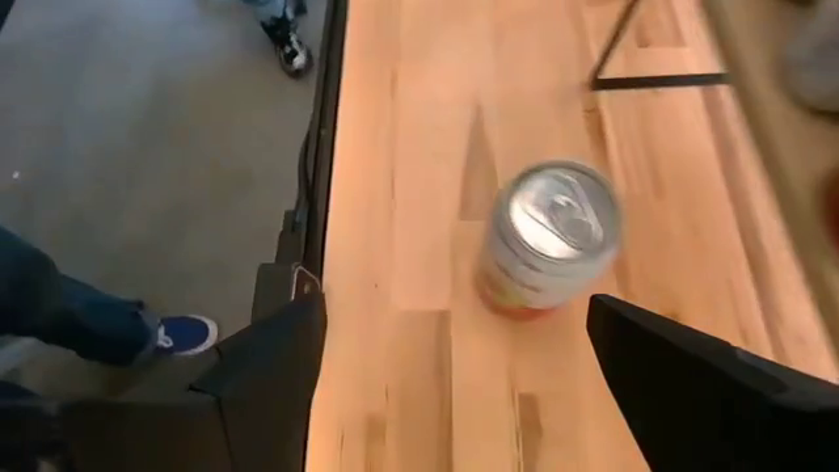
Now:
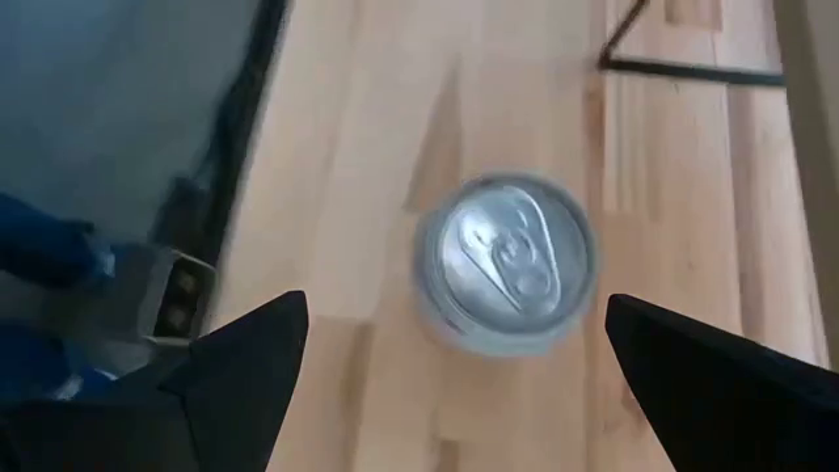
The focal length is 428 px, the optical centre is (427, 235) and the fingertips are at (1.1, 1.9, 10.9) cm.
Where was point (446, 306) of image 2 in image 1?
[524, 254]
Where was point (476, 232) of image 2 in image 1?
[535, 203]
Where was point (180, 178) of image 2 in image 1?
[288, 211]
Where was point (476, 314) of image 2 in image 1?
[547, 253]
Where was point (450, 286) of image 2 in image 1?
[525, 240]
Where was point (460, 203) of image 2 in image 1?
[518, 187]
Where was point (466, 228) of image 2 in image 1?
[527, 202]
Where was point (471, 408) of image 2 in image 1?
[539, 365]
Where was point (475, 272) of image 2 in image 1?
[540, 228]
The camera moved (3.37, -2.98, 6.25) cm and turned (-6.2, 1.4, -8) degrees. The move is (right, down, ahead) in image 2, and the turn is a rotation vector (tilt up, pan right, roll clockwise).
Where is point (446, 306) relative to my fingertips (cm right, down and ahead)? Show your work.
Same point in image 1: (524, 254)
Lens distortion: small
Without the rotation = (524, 254) rotated by (6.2, -1.4, 8) degrees = (513, 220)
Disparity in y = 220 - 306 = -86 px
Pixels from centre = 220 - 235 = -15 px
Depth = (focal length · move down - pixels from centre · move ahead) / disparity = (428 · (-2.98) - (-15) · 6.25) / (-86) = (-1275.44 - (-93.75)) / (-86) = -1181.69 / (-86) = 13.7 cm
Right of the camera = (x - centre x) · depth / focal length = (446 - 427) · 13.7 / 428 = 0.6 cm
Down from the camera = (y - centre y) · depth / focal length = (306 - 235) · 13.7 / 428 = 2.3 cm
From the fingertips = (right, down, depth) - fingertips = (0.6, 2.3, 13.7) - (1.1, 1.9, 10.9) = (-0.5, 0.4, 2.8) cm
Between the fingers? no
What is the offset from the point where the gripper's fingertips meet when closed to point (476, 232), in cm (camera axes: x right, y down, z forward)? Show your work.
Same point in image 1: (535, 203)
Lens distortion: small
Without the rotation = (535, 203) rotated by (6.2, -1.4, 8) degrees = (532, 171)
Disparity in y = 171 - 232 = -61 px
Pixels from centre = 171 - 235 = -64 px
Depth = (focal length · move down - pixels from centre · move ahead) / disparity = (428 · (-2.98) - (-64) · 6.25) / (-61) = (-1275.44 - (-400)) / (-61) = -875.44 / (-61) = 14.4 cm
Right of the camera = (x - centre x) · depth / focal length = (476 - 427) · 14.4 / 428 = 1.6 cm
Down from the camera = (y - centre y) · depth / focal length = (232 - 235) · 14.4 / 428 = -0.1 cm
From the fingertips = (right, down, depth) - fingertips = (1.6, -0.1, 14.4) - (1.1, 1.9, 10.9) = (0.5, -2.0, 3.5) cm
Between the fingers? no
